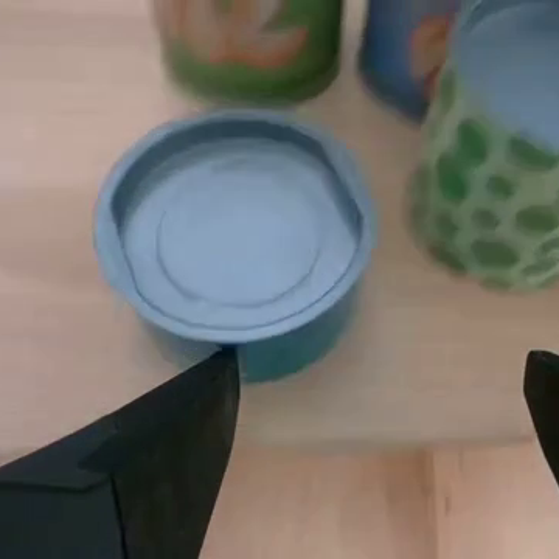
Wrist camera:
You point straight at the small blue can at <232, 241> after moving 1.4 inches to the left and 1.0 inches up.
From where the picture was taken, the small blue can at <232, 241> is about 4.4 inches away.
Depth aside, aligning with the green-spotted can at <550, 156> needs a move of 1.3 inches to the right and 1.7 inches up.
